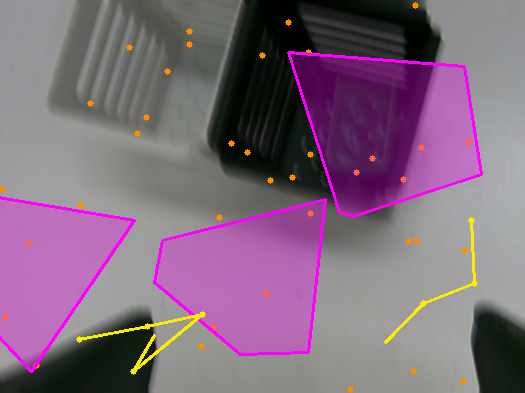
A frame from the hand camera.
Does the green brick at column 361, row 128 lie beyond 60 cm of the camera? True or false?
False.
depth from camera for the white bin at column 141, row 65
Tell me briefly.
The depth is 32.9 cm.
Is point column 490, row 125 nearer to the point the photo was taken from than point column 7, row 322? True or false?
True.
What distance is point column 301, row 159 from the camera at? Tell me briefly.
I'd say 33.9 cm.
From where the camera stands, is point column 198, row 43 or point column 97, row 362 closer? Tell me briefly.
That's point column 97, row 362.
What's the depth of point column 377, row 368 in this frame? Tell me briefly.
Looks like 31.4 cm.
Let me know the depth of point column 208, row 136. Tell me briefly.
24.3 cm or so.
